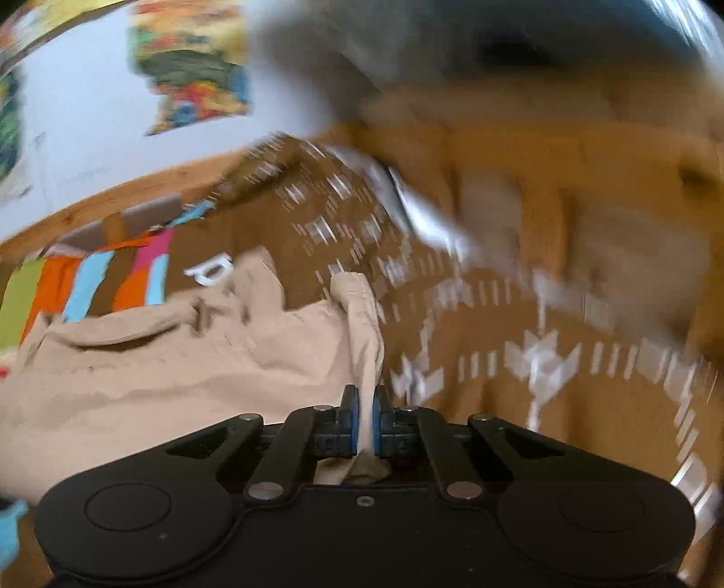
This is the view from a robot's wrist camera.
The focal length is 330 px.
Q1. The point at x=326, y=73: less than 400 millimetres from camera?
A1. nope

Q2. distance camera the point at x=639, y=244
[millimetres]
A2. ~205 millimetres

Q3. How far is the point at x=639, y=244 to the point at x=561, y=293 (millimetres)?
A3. ~94 millimetres

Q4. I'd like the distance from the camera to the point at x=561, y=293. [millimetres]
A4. ~284 millimetres

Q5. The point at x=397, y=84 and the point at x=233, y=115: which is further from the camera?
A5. the point at x=233, y=115

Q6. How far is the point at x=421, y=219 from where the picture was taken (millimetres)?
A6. ~398 millimetres

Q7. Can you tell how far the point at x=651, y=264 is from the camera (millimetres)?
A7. ~198 millimetres

